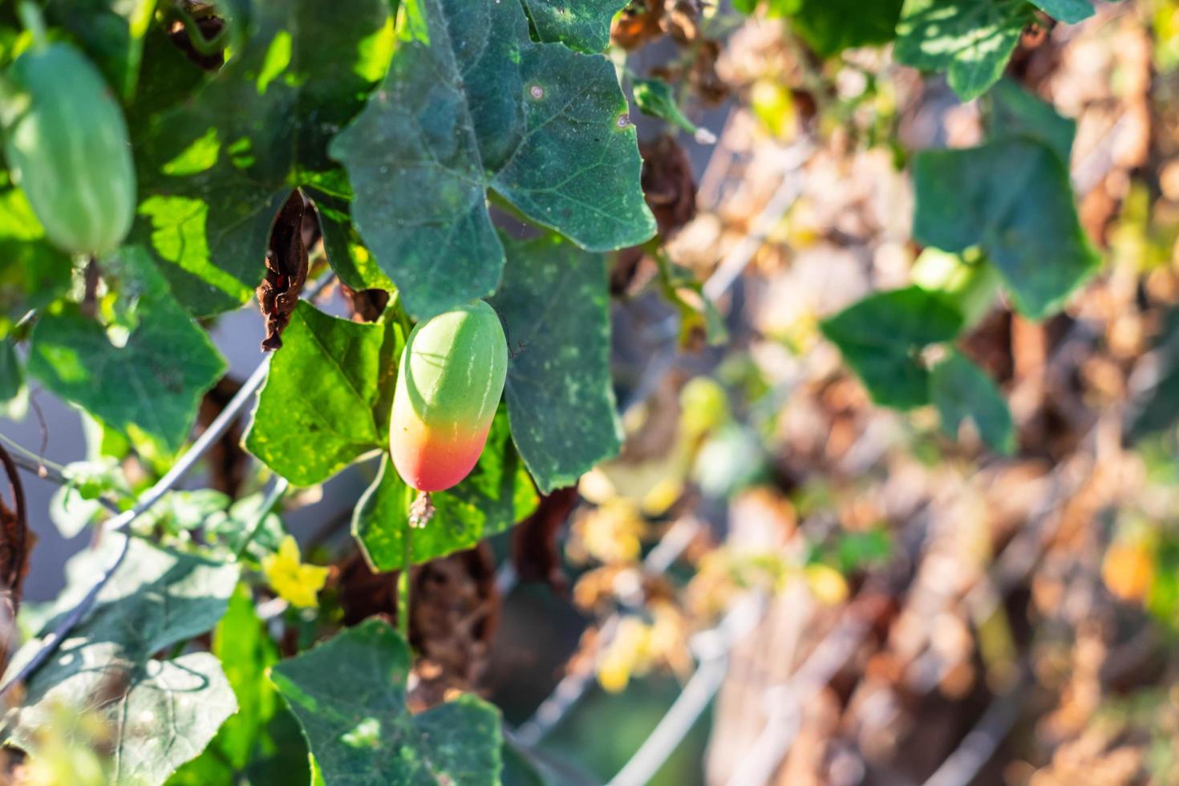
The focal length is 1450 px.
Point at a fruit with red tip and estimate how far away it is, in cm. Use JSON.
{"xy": [448, 395], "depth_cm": 33.2}
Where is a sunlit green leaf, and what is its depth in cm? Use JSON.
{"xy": [135, 364], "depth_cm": 34.7}
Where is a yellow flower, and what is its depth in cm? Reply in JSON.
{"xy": [293, 575], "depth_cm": 43.1}
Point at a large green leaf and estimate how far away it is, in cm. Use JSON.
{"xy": [559, 359], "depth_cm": 40.3}
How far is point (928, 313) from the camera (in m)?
0.551
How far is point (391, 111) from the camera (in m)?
0.318
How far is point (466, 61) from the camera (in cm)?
33.5
